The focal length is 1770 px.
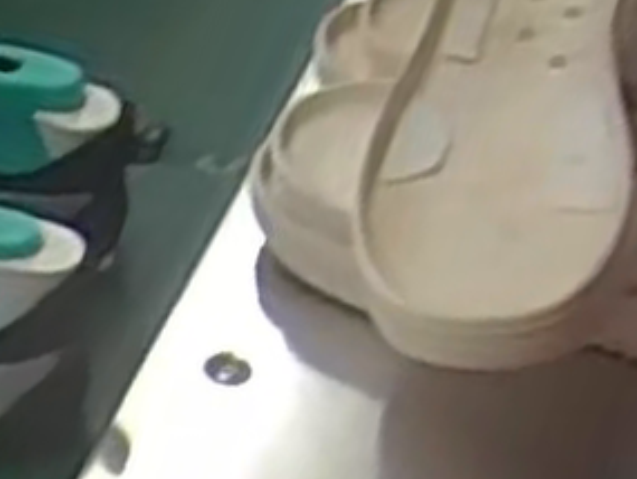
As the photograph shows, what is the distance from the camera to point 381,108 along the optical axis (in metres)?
0.709

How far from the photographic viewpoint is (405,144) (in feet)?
2.193

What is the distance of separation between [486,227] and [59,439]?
0.581 feet

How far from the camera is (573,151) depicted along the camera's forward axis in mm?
651

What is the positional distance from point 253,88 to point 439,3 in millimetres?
487

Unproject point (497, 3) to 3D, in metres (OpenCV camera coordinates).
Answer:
(0.071, -0.094, 0.719)

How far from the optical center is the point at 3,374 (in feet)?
2.120

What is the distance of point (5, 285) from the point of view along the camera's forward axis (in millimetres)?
635

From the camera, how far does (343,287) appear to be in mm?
687

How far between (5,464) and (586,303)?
22.7cm

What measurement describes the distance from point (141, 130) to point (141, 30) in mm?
451

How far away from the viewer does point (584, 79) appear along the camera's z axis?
673 millimetres

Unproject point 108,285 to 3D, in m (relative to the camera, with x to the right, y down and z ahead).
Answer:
(-0.076, 0.017, 0.641)

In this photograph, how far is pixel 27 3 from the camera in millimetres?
1126

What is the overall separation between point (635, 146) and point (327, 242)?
0.395 ft

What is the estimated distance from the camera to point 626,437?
0.711 m

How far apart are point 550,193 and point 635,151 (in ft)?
0.193

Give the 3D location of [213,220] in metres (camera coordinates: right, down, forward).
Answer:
(-0.048, -0.009, 0.817)
